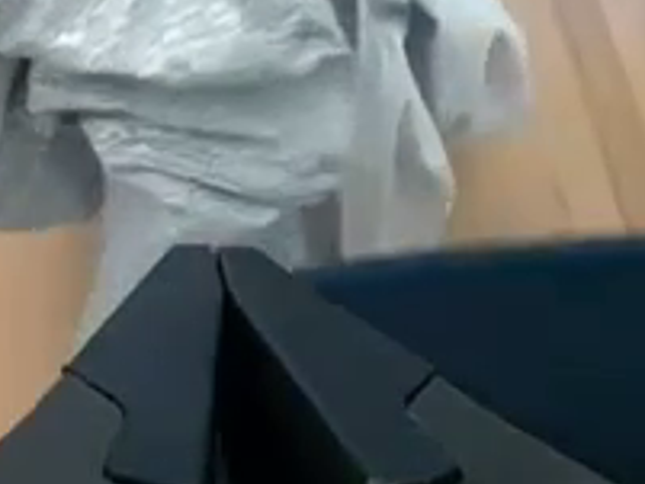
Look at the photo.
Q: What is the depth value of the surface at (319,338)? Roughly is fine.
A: 8 centimeters
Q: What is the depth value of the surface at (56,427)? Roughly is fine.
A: 7 centimeters
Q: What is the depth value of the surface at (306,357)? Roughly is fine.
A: 8 centimeters
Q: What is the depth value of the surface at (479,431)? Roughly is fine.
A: 7 centimeters
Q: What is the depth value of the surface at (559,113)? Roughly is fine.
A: 61 centimeters
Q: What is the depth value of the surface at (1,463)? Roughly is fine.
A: 6 centimeters
